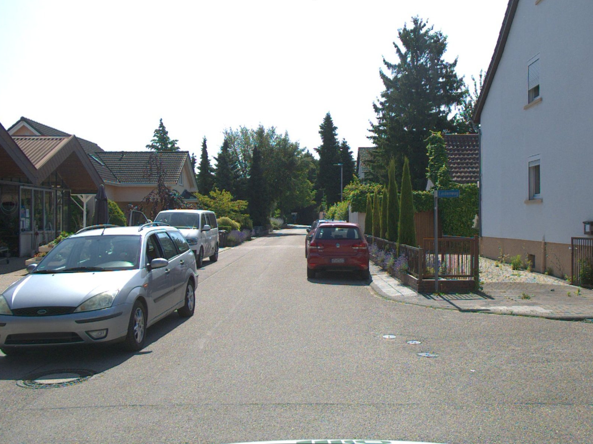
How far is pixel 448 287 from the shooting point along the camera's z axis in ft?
42.6

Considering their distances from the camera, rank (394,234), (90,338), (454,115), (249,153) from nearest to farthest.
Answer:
(90,338)
(394,234)
(454,115)
(249,153)

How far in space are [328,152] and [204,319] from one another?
58.4 metres

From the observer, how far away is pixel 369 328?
28.9 ft

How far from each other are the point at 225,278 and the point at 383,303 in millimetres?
6206

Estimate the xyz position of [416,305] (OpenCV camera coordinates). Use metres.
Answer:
(2.28, 1.52, 11.37)

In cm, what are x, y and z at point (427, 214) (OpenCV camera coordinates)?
(624, -33, 2831)

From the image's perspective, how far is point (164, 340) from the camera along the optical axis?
7.96 m

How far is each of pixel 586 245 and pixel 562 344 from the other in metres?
7.16

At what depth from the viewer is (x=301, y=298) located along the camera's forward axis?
12053 millimetres

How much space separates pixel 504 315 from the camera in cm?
1014

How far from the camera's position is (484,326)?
8837 millimetres

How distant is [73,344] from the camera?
7.84m

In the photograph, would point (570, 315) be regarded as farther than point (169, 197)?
No

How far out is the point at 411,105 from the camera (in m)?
53.2

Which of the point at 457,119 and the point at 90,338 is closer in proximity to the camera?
the point at 90,338

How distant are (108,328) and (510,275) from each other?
38.6 feet

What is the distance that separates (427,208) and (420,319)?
1841cm

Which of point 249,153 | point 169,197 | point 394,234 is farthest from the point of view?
point 249,153

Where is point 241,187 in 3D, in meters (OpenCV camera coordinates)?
(-5.55, -3.31, 60.42)

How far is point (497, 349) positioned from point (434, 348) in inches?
29.9

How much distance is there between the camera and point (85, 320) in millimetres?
7142

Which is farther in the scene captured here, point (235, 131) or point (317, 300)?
point (235, 131)
